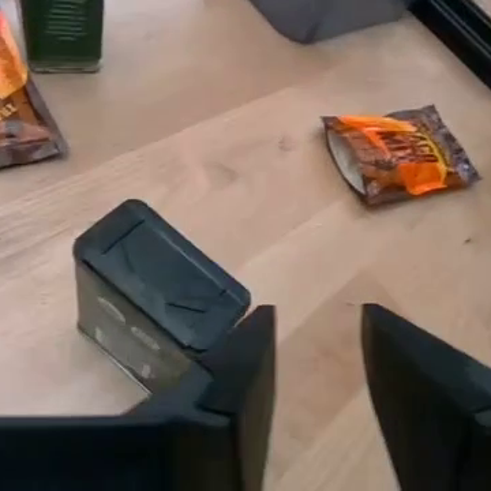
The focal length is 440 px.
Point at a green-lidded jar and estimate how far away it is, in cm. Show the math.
Location: (63, 22)
Edges: (25, 36), (101, 36)
Size in pixels = 101 - 25 = 76 px
Actual size ~ 4.0 cm
Depth = focal length * actual size / size in pixels = 440 * 4.0 / 76 = 23.2 cm
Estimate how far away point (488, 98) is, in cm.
43.9
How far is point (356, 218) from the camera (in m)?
0.301
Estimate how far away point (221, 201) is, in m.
0.269
